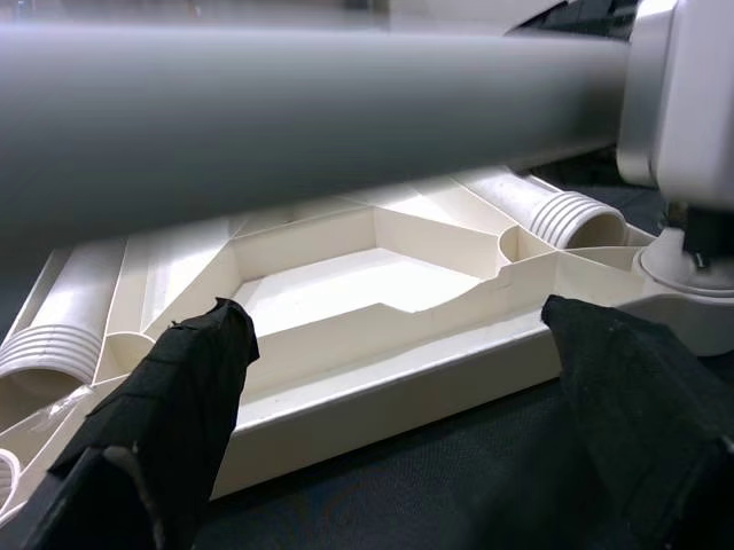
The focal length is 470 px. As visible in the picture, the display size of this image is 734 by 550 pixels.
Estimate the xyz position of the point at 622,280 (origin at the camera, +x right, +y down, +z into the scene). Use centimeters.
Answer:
(11.5, 0.4, 21.7)

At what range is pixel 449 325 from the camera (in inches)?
8.38

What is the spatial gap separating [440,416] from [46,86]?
16.7 centimetres

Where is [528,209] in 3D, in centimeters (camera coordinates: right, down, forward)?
(9.3, -3.7, 28.2)

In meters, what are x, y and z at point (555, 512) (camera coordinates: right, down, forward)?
(0.060, 0.080, 0.153)

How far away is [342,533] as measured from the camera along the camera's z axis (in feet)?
0.52

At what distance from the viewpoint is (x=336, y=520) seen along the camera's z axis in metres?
0.16

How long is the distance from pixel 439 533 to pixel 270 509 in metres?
0.06

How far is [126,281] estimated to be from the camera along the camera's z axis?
11.50 inches

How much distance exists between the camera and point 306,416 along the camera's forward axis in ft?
0.55

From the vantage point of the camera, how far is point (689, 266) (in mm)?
202

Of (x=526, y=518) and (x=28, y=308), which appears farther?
(x=28, y=308)

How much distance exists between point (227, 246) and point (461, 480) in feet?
0.67

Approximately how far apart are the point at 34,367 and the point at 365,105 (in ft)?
0.60

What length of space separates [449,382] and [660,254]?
4.55 inches

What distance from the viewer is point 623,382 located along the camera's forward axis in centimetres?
7.3

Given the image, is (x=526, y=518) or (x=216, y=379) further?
(x=526, y=518)

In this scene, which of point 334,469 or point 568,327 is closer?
point 568,327

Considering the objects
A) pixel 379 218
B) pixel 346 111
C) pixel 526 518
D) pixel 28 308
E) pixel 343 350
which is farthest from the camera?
pixel 379 218

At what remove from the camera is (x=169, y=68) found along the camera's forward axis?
7.8 centimetres

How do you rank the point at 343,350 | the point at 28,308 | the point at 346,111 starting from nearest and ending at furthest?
1. the point at 346,111
2. the point at 343,350
3. the point at 28,308

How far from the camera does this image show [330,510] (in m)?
0.16

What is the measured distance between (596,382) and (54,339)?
9.18 inches
